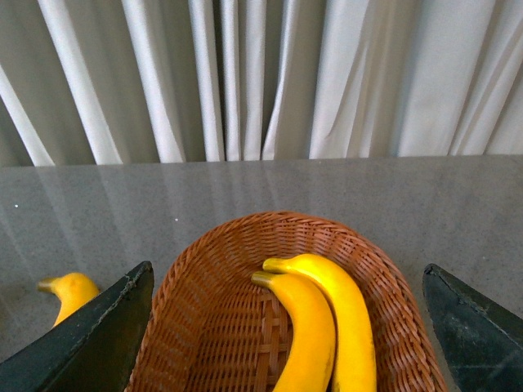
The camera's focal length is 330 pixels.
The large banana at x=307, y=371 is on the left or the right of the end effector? Right, as far as I can tell.
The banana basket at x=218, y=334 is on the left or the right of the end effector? Left, as far as I can tell.
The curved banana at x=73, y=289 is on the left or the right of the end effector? Left, as far as I can tell.
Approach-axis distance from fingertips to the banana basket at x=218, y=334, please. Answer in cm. 14.1 cm forward.
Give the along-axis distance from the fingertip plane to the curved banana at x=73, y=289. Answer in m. I'd say 0.182 m.
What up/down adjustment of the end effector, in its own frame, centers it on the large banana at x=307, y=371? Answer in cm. Go 16.7 cm down.
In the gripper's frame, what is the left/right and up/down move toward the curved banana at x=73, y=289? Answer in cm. It's 21.5 cm left and 19.4 cm down.
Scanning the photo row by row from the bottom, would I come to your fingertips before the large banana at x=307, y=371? No.
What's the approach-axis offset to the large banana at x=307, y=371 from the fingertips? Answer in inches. Around 2.9 in to go.
